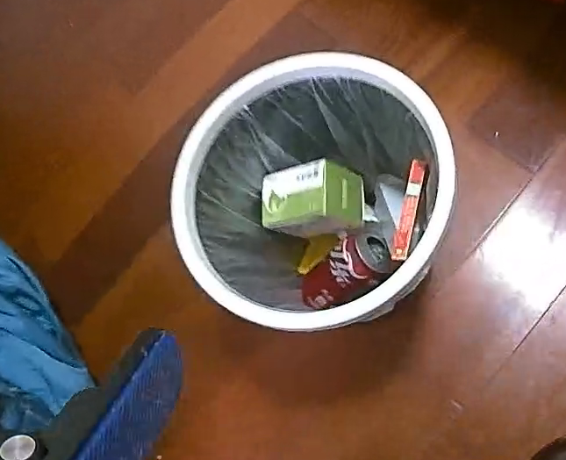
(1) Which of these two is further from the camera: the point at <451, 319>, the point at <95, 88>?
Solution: The point at <95, 88>.
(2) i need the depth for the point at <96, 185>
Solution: About 88.3 cm.
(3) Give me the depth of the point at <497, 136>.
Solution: About 67.5 cm.
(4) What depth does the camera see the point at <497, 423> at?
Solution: About 57.5 cm.
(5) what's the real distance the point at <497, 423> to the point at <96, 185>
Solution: About 70.7 cm.
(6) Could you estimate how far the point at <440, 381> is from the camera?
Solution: About 61.3 cm.
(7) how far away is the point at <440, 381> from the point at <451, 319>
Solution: About 7.7 cm.
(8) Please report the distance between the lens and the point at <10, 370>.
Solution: About 62.4 cm.
